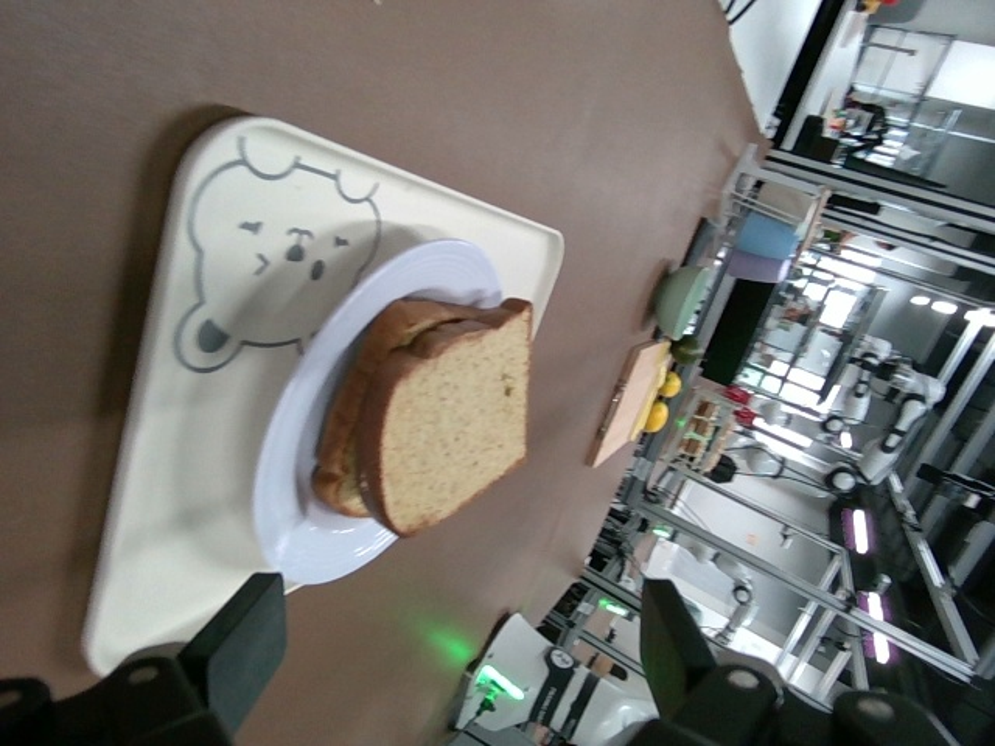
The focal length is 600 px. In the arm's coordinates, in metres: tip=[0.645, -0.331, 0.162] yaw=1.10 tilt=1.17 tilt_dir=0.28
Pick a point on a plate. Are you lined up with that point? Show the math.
Plate: at (308, 543)
Going straight down, the gripper lands at: (98, 378)
Offset right in the picture ≈ 0.030 m
Offset up in the picture ≈ -0.152 m
Picture right, in the arm's axes = (cos(yaw), sin(yaw)) = (cos(1.10), sin(1.10)) = (0.454, 0.891)
Picture up, in the arm's axes = (-sin(yaw), cos(yaw)) = (-0.891, 0.454)
Move = offset right · picture right + offset up · picture up = 0.030 · (0.454, 0.891) + (-0.152) · (-0.891, 0.454) = (0.149, -0.042) m
New position = tip + move = (0.645, -0.331) + (0.149, -0.042) = (0.794, -0.373) m
Distance to move = √(0.149² + (-0.042)²) = 0.155 m
Lined up (within 0.02 m)? 0.155 ≥ 0.02, so no
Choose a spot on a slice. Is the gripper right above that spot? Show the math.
Slice: at (440, 434)
Going straight down, the gripper lands at: (98, 378)
Offset right in the picture ≈ 0.103 m
Offset up in the picture ≈ -0.101 m
Picture right, in the arm's axes = (cos(yaw), sin(yaw)) = (cos(1.10), sin(1.10)) = (0.454, 0.891)
Picture up, in the arm's axes = (-sin(yaw), cos(yaw)) = (-0.891, 0.454)
Move = offset right · picture right + offset up · picture up = 0.103 · (0.454, 0.891) + (-0.101) · (-0.891, 0.454) = (0.137, 0.046) m
New position = tip + move = (0.645, -0.331) + (0.137, 0.046) = (0.782, -0.285) m
Distance to move = √(0.137² + 0.046²) = 0.145 m
Lined up (within 0.02 m)? 0.145 ≥ 0.02, so no
